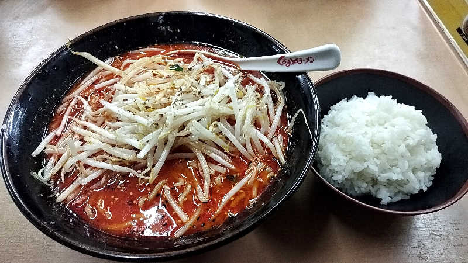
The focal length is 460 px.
The red spicy broth at (130, 189) is how far from the camera?

32.8 centimetres

The white steamed rice at (377, 148) is how far from the camera?

35.2 centimetres

The white plastic spoon at (285, 60) is how far from the camera?

35.6 centimetres

